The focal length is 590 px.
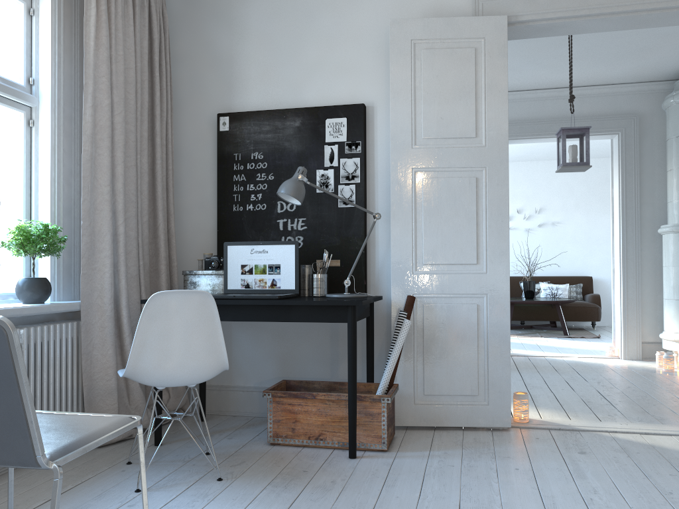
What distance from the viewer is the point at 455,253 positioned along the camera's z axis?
3.33 m

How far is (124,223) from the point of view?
3144mm

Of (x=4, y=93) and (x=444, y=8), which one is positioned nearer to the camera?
(x=4, y=93)

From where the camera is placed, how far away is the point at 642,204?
602 cm

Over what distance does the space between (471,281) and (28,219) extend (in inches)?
93.5

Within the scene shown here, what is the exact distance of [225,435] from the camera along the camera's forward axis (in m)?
3.24

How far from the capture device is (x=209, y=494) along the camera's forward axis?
237 cm

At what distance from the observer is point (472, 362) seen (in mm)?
3312

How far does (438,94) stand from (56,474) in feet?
9.00

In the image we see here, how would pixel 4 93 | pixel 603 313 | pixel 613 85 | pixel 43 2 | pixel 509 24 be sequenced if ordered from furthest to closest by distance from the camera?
1. pixel 603 313
2. pixel 613 85
3. pixel 509 24
4. pixel 43 2
5. pixel 4 93

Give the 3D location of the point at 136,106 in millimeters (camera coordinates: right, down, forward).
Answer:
(-1164, -910, 3366)

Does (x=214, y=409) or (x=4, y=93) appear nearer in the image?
(x=4, y=93)

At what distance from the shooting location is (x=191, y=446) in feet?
9.97

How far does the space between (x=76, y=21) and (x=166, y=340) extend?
76.5 inches

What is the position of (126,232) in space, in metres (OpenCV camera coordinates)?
(-1.18, -0.18, 3.25)

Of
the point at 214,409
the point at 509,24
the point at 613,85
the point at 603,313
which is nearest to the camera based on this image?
the point at 509,24

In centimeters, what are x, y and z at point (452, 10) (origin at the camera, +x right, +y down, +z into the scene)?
(67, -151, 347)

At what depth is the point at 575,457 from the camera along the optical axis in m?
2.82

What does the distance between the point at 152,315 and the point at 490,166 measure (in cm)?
201

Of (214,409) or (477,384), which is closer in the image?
(477,384)

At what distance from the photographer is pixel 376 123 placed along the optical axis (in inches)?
140

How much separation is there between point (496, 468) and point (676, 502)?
0.71 m

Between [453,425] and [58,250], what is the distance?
7.50ft
